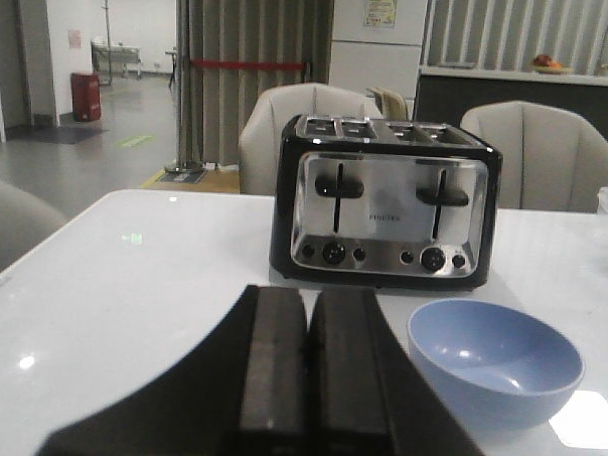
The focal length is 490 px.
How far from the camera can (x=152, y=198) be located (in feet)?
2.87

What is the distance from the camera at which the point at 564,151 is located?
1.36 m

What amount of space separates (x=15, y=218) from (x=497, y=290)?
0.65 meters

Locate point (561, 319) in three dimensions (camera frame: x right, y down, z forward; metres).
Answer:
(0.288, 0.102, 0.557)

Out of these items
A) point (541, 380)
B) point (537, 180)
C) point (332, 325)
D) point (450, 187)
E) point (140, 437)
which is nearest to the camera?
point (140, 437)

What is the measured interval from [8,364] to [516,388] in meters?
0.43

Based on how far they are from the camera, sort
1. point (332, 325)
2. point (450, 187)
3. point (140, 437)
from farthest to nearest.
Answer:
point (450, 187) → point (332, 325) → point (140, 437)

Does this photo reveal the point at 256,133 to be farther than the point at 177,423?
Yes

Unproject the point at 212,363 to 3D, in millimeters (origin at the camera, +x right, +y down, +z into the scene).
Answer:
(-15, 23, 85)

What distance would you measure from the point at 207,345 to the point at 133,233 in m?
0.67

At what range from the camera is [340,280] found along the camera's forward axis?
58.6 cm

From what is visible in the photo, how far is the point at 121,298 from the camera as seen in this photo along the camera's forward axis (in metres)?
0.54

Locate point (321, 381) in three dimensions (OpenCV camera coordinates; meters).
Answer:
(0.003, 0.025, 0.083)

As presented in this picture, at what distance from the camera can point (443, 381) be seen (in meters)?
0.37

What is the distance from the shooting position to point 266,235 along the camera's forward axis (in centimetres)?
75.0

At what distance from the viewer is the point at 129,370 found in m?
0.43

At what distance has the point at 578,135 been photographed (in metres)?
1.35

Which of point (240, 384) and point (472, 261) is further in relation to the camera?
point (472, 261)

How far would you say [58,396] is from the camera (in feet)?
1.30

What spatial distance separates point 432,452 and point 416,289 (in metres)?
0.54

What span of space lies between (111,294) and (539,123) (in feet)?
4.13

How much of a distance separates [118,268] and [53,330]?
0.470 feet
